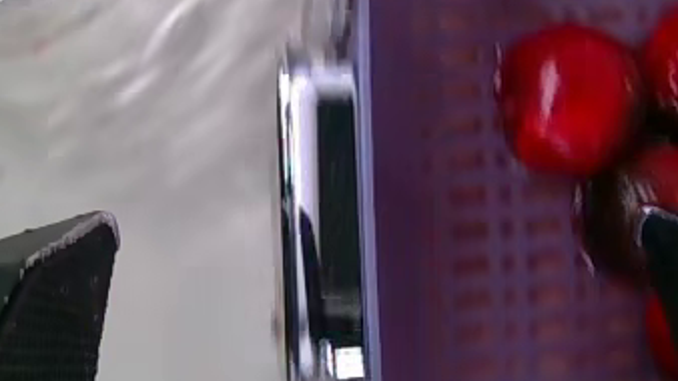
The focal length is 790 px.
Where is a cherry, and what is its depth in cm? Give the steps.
Position in the image: (570, 89)
Endpoints: (569, 25), (569, 173)
Span in pixels = 173 - 25 = 148 px
Physical span ≈ 3.2 cm
Depth = focal length · physical span / span in pixels = 790 · 3.2 / 148 = 17.1 cm
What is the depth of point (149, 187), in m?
0.18
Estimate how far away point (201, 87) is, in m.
0.18
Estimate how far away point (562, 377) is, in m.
0.18
